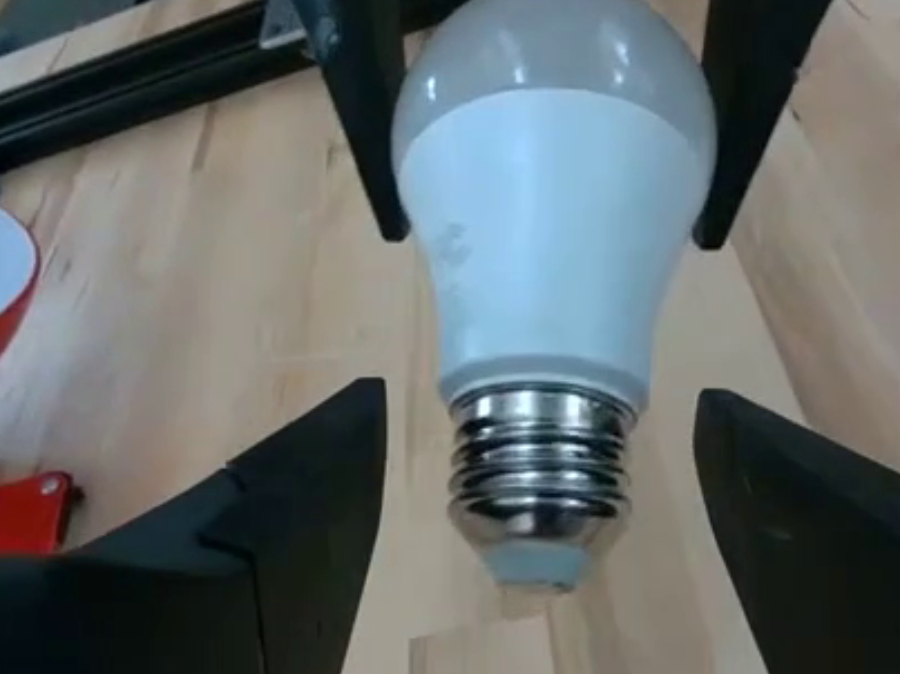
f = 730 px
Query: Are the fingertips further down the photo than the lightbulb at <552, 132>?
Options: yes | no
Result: yes
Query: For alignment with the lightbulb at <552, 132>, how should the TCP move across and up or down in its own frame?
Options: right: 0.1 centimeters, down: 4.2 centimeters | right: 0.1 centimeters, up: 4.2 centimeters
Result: right: 0.1 centimeters, up: 4.2 centimeters
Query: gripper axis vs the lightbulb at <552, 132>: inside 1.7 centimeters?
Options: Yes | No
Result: No
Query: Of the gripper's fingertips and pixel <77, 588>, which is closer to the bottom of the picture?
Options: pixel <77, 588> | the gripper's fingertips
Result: pixel <77, 588>
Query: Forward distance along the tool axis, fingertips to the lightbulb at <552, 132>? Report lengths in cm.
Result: 1.4 centimeters
